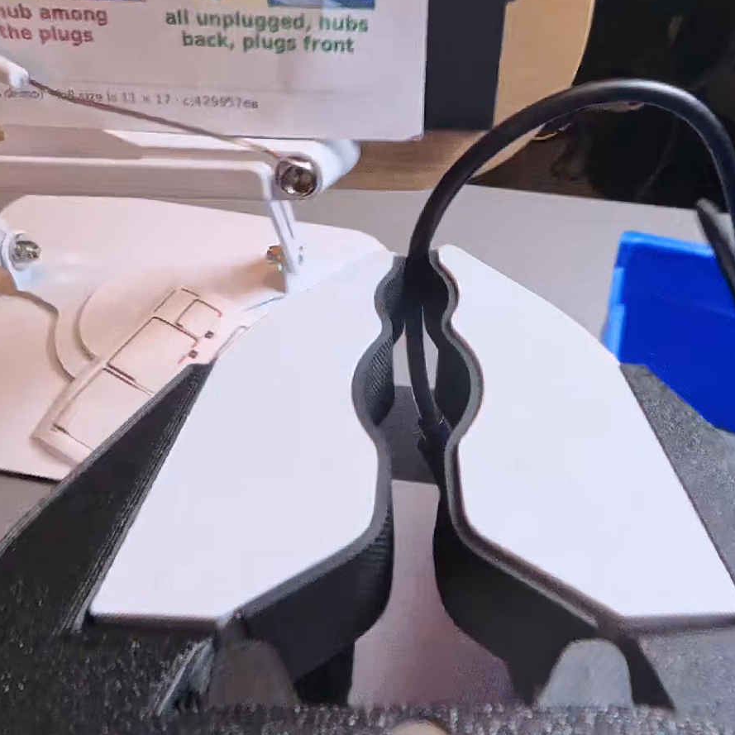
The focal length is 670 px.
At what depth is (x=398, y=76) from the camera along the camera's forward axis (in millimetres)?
166

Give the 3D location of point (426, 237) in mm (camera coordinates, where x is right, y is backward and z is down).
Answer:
(12, -128, -26)

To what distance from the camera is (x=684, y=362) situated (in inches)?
10.64

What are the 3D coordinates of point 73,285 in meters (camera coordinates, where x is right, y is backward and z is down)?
(-0.149, -0.353, -0.045)

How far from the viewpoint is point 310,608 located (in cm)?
7.1

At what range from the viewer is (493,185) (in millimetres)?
1461

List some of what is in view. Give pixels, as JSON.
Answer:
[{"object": "thin black cable", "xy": [553, 107]}]

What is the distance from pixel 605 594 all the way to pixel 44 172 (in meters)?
0.170

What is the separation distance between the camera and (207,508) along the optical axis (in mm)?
78

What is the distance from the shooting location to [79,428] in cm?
30.7

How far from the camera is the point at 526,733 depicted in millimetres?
54

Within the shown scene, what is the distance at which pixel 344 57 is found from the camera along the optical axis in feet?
0.537
